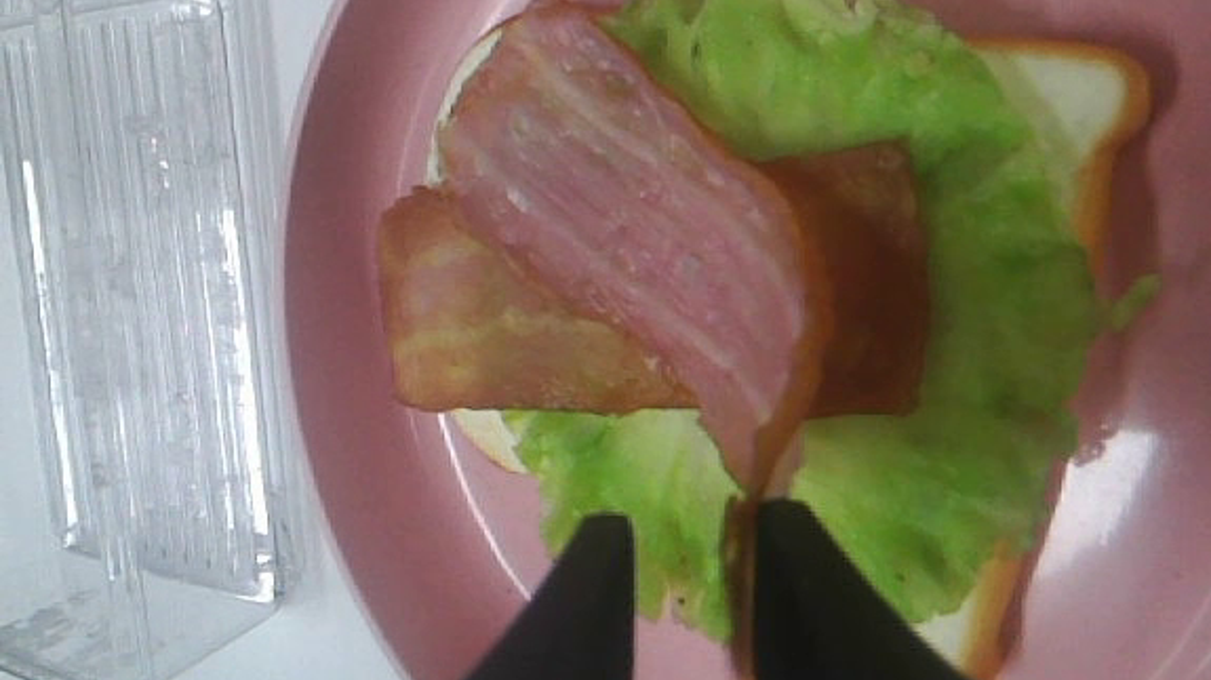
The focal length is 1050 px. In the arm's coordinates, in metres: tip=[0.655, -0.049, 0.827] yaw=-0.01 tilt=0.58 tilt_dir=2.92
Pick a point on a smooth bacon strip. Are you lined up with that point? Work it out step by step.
Smooth bacon strip: pixel (582, 171)
Spot straight below the gripper: (860, 436)
Error right in the picture ≈ -0.052 m
Error up in the picture ≈ 0.038 m
Picture right, in the arm's axes = (cos(yaw), sin(yaw)) = (cos(-0.01), sin(-0.01)) = (1.000, -0.010)
Picture up, in the arm's axes = (-sin(yaw), cos(yaw)) = (0.010, 1.000)
Move = error right × picture right + error up × picture up = -0.052 × (1.000, -0.010) + 0.038 × (0.010, 1.000) = (-0.052, 0.039) m
Target = tip + move = (0.655, -0.049) + (-0.052, 0.039) = (0.603, -0.010) m
Distance to move = √((-0.052)² + 0.039²) = 0.065 m
Lined up (within 0.02 m)? 0.065 ≥ 0.02, so no
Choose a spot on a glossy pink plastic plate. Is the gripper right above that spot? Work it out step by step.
Glossy pink plastic plate: pixel (1182, 653)
Spot straight below the gripper: (860, 436)
Error right in the picture ≈ 0.047 m
Error up in the picture ≈ -0.031 m
Picture right, in the arm's axes = (cos(yaw), sin(yaw)) = (cos(-0.01), sin(-0.01)) = (1.000, -0.010)
Picture up, in the arm's axes = (-sin(yaw), cos(yaw)) = (0.010, 1.000)
Move = error right × picture right + error up × picture up = 0.047 × (1.000, -0.010) + (-0.031) × (0.010, 1.000) = (0.047, -0.031) m
Target = tip + move = (0.655, -0.049) + (0.047, -0.031) = (0.702, -0.080) m
Distance to move = √(0.047² + (-0.031)²) = 0.056 m
Lined up (within 0.02 m)? 0.056 ≥ 0.02, so no
